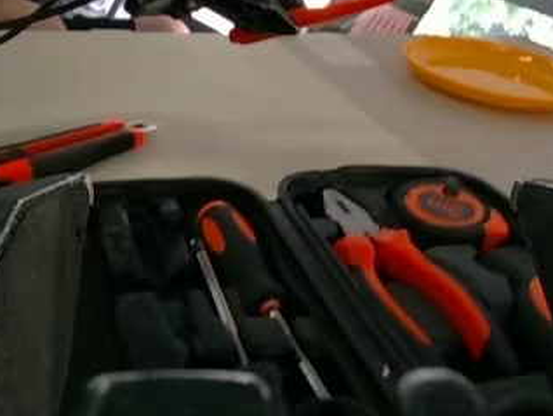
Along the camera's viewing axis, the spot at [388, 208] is 40cm out.
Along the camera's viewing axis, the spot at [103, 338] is 29cm out.
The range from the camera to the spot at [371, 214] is 39cm.
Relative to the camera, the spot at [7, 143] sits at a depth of 45cm.
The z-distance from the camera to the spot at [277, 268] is 33cm.
